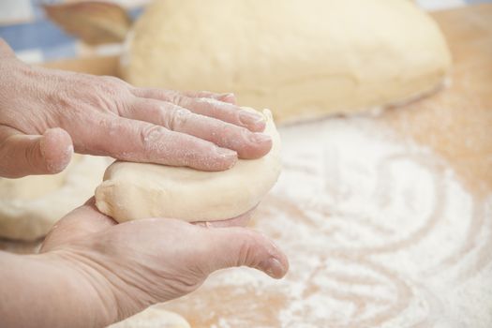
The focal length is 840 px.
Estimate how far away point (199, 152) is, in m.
0.495
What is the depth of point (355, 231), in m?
0.651
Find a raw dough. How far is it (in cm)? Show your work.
Pixel: (187, 188)
Opposite edges: (96, 201), (277, 175)
Size in pixels = √((277 - 96)² + (201 - 175)²) = 183 px
Physical size ≈ 11.0 cm
Depth = focal length × physical size / size in pixels = 840 × 11.0 / 183 = 50.5 cm
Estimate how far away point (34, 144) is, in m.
0.475
